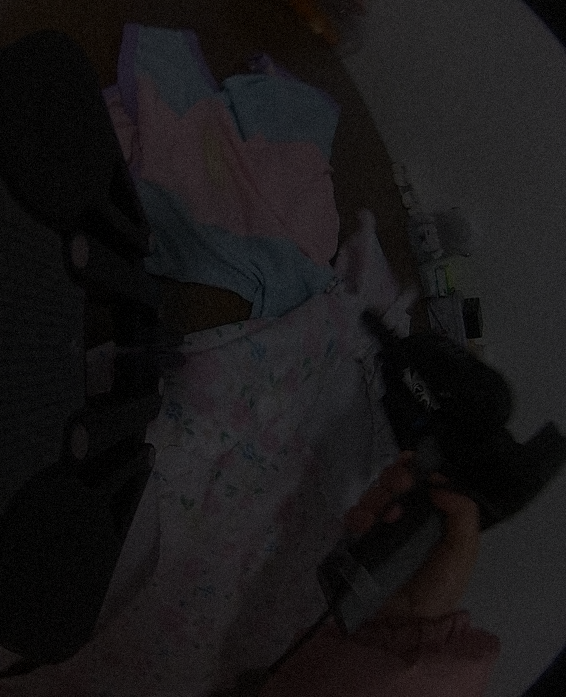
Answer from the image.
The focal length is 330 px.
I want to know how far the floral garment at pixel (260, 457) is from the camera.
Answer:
0.195 metres.
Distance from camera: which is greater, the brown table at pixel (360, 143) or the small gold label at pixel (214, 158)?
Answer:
The brown table.
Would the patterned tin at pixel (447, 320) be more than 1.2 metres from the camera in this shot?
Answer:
No.
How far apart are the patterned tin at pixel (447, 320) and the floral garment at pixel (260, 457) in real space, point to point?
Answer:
0.458 metres.
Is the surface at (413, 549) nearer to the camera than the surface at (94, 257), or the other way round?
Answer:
The surface at (94, 257).
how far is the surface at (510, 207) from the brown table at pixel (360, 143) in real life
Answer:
0.289 metres.
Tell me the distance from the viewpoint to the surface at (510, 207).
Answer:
0.385 metres.
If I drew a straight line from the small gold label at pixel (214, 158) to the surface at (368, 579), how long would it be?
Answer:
0.259 metres.
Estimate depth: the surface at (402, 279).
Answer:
0.430 metres.
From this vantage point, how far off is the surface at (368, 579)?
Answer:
0.127 metres.
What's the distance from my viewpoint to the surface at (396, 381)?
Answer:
0.246 metres.
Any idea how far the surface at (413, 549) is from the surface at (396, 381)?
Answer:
0.139 metres.
